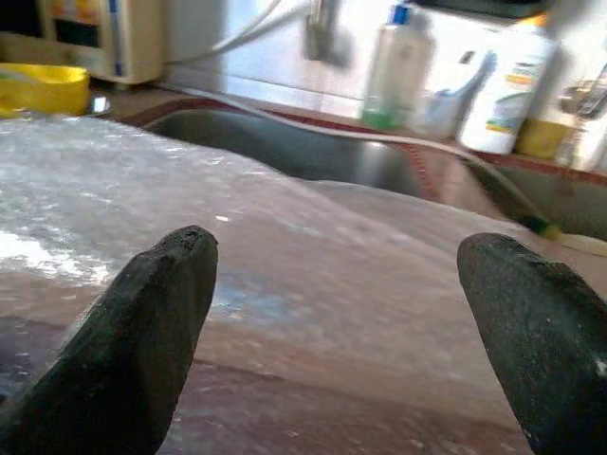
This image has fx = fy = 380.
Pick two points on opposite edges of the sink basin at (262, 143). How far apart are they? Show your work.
Actual size ≈ 40.2 cm
Endpoints: (154, 120), (416, 177)
Size in pixels = sqrt((416 - 154)^2 + (177 - 120)^2) = 268 px
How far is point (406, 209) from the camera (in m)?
0.34
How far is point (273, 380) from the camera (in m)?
0.25
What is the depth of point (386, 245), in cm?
27.7
